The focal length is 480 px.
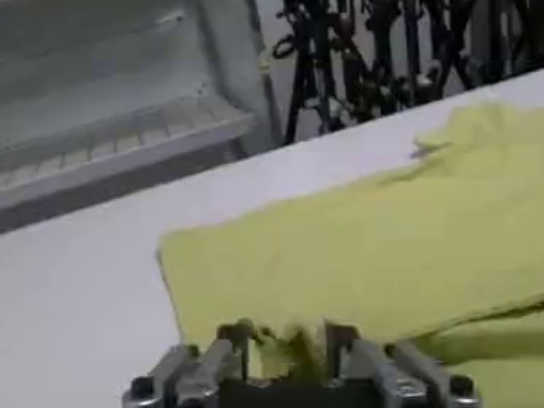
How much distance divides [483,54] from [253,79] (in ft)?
2.82

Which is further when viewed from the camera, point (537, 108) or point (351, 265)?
point (537, 108)

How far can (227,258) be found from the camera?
0.38 meters

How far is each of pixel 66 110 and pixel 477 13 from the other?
3.987 ft

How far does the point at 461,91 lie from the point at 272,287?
1342 millimetres

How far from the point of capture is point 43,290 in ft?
1.34

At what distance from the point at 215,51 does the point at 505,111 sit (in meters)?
0.80

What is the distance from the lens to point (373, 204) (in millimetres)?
419

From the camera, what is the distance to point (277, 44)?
1.31 meters

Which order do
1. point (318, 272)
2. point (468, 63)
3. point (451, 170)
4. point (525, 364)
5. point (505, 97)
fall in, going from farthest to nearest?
point (468, 63) → point (505, 97) → point (451, 170) → point (318, 272) → point (525, 364)

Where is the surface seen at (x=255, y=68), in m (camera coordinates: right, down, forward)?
(-0.032, -0.255, 0.909)

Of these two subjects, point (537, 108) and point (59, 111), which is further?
point (59, 111)

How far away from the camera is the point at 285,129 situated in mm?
1455

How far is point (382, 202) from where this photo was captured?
41.9 cm

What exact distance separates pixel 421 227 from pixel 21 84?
115.4 centimetres

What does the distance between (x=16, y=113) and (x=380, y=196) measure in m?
1.11

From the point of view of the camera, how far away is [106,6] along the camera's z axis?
1195mm

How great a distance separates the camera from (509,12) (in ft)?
4.43

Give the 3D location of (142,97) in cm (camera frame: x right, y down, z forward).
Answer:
(-35.0, -28.8, 129.1)

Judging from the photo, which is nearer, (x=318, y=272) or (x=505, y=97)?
(x=318, y=272)

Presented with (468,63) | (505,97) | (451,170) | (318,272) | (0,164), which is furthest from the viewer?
(468,63)

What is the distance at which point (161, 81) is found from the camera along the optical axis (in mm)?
1293

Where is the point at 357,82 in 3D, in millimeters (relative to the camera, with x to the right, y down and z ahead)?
(192, -273, 1098)
